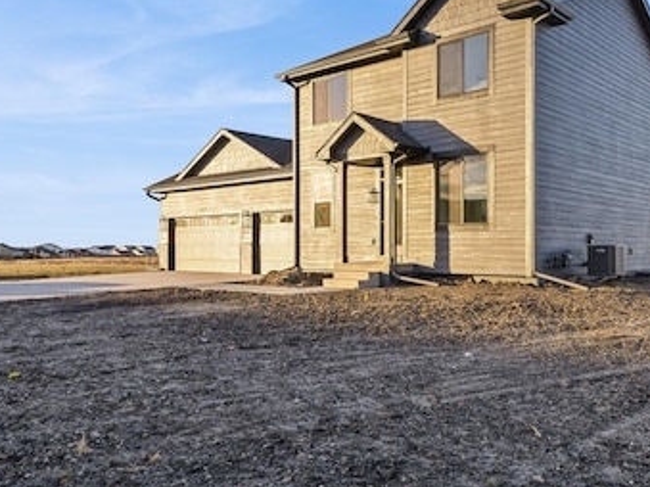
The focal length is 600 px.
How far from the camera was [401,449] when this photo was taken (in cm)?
386

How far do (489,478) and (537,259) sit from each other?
10267mm

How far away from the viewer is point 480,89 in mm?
13757

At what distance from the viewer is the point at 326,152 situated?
51.7ft

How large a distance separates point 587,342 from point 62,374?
606 centimetres

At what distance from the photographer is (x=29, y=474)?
12.2 ft

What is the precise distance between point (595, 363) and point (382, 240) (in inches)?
377

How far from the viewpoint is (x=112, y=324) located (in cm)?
994

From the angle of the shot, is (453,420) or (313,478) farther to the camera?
(453,420)

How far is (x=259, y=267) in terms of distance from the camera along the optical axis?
21377 mm

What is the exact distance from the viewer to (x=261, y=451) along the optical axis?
12.8 feet

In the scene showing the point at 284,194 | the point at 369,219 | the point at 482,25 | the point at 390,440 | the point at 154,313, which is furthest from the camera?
the point at 284,194

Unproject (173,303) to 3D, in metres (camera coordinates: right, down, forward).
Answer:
(-3.01, 1.20, 12.80)

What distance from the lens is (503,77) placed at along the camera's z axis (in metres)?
13.3

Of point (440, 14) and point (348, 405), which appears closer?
point (348, 405)

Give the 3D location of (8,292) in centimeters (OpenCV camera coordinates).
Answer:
(-766, 116, 1596)

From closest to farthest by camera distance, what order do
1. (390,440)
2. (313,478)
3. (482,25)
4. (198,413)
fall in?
(313,478) < (390,440) < (198,413) < (482,25)

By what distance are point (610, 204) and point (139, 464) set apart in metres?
14.6

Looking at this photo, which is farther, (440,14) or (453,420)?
(440,14)

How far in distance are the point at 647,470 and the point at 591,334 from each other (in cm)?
498

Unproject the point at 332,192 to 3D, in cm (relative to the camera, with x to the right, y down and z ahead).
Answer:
(29, -151, 1747)

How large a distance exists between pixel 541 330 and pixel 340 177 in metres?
8.73

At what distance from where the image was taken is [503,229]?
1335 cm
